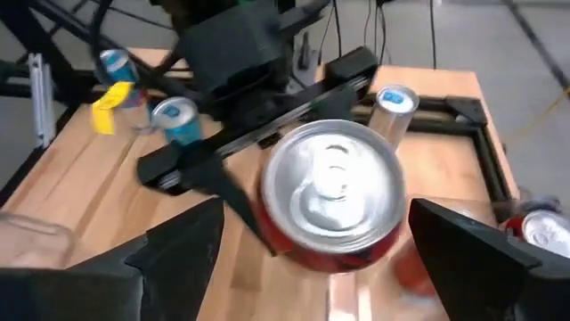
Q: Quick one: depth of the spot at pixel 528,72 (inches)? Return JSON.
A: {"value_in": 76.1}
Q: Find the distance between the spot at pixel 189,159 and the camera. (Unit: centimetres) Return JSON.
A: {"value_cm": 19.5}
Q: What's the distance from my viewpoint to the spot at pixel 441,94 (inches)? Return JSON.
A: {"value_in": 21.8}
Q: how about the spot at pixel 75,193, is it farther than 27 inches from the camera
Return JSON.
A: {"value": false}
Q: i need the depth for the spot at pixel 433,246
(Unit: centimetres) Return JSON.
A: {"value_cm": 9.1}
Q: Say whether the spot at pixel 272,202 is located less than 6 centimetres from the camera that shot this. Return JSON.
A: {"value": false}
